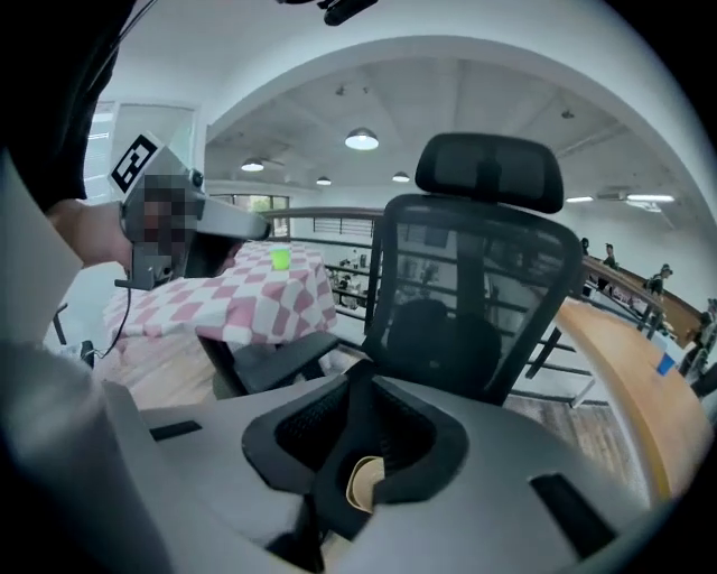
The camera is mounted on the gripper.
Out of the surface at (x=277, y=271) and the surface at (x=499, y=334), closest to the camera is the surface at (x=499, y=334).
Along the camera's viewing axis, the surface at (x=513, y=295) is 11.5 inches out.
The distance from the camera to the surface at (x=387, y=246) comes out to 18.3 inches.
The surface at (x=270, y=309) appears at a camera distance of 15.8 inches.
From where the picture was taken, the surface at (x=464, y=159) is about 11.6 inches away.
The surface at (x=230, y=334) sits 12.3 inches from the camera.
